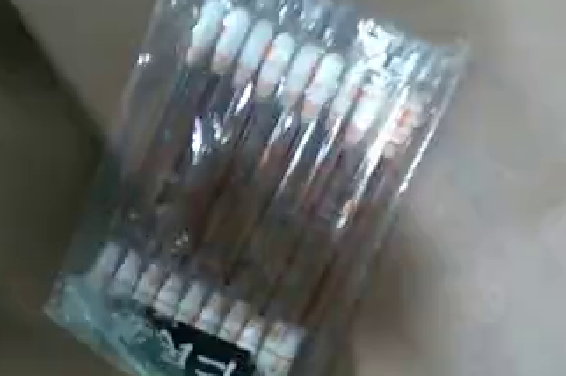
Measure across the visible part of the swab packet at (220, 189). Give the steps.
Physical size ~ 7.3 cm
Edges: (111, 139), (373, 261)
Size in the image = sqrt((373 - 111)**2 + (261 - 139)**2) = 289 px
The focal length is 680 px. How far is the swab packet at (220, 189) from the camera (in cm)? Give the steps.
Distance = focal length * physical size / size in the image = 680 * 7.3 / 289 = 17.2 cm
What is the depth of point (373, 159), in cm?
16.7
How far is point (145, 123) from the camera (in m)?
0.170
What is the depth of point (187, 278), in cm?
17.7
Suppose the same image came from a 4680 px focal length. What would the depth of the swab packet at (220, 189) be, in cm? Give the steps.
Distance = focal length * physical size / size in the image = 4680 * 7.3 / 289 = 118.2 cm
